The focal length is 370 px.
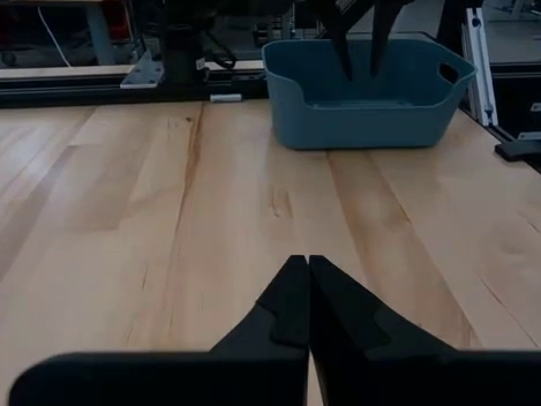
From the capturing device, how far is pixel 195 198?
32.4 cm

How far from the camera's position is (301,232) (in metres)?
0.29

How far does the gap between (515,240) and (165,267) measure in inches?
10.09

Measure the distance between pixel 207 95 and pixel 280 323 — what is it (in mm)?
480

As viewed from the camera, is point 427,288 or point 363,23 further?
point 363,23

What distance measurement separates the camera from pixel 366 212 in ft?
1.00

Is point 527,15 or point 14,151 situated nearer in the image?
point 14,151

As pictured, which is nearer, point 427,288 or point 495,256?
point 427,288

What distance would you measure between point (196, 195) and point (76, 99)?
28.9cm

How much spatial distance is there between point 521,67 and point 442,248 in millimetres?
431

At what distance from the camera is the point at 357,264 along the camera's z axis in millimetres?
258

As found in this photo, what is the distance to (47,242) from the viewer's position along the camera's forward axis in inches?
10.99

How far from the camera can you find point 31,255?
0.882 feet

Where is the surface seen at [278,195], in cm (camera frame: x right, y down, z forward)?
(0.7, -0.6, 32.6)

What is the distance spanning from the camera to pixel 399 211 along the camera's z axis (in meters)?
0.31

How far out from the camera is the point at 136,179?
352 millimetres

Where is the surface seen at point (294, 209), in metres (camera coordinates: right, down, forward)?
(0.020, 0.005, 0.310)
